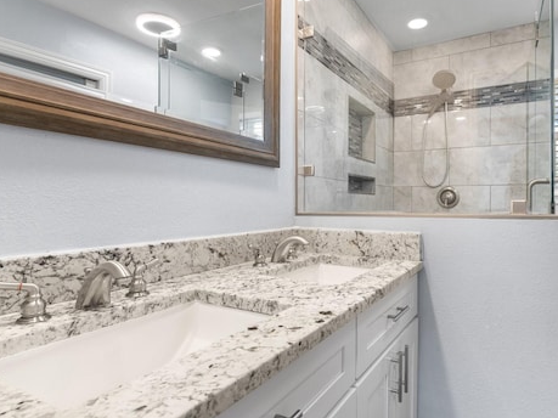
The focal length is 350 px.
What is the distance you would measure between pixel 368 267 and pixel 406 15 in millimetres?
1766

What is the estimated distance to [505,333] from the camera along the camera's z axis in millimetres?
1187

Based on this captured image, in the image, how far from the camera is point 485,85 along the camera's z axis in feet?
7.09

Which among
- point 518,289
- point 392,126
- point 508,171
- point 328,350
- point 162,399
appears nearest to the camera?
point 162,399

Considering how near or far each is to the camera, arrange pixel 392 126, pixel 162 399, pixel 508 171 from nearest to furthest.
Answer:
pixel 162 399, pixel 508 171, pixel 392 126

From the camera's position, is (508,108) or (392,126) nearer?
(508,108)

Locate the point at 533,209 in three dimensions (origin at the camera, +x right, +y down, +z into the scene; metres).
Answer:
(0.97, 0.00, 1.22)

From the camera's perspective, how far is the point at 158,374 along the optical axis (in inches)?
19.9

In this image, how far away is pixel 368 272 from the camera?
1122 mm

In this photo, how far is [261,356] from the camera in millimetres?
543

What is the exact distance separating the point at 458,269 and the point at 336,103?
1.16 m

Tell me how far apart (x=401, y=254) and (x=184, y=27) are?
1.10 metres

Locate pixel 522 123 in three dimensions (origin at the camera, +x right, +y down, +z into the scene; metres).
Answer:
(1.45, -0.51, 1.90)

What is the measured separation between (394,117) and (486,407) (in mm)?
1887

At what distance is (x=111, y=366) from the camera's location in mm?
761

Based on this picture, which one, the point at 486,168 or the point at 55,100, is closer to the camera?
the point at 55,100

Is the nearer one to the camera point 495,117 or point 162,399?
point 162,399

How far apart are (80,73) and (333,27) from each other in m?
1.49

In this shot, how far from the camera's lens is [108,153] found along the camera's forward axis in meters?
0.93

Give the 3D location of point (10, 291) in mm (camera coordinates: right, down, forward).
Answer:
(-513, 158, 741)

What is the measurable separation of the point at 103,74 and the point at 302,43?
1077 millimetres

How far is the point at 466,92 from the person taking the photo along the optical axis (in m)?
2.25

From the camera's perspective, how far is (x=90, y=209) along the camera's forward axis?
0.89 meters
